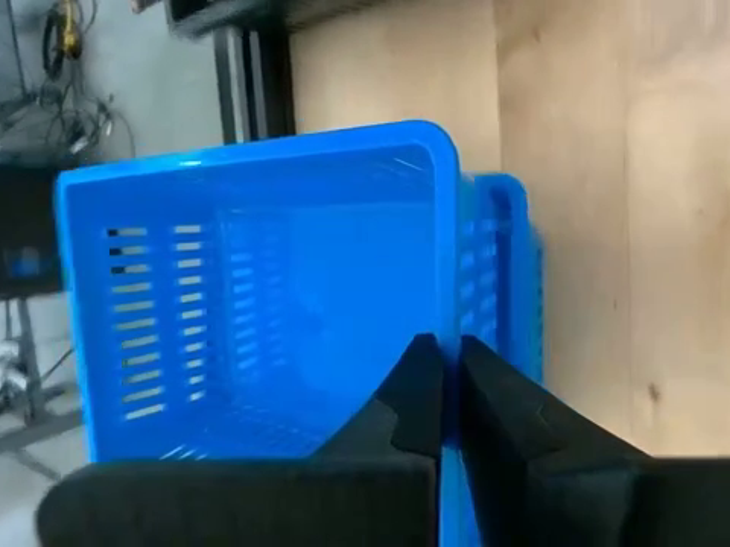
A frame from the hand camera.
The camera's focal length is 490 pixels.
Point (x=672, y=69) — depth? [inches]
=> Maybe 6.0in.
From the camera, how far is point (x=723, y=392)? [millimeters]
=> Close to 152mm.
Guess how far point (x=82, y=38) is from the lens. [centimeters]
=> Point (x=82, y=38) sits about 206.3cm away.
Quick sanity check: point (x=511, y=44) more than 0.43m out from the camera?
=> no
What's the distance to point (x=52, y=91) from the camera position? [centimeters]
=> Roughly 221.8cm.
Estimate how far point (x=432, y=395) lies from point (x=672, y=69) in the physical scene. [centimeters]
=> 14.5cm or so.
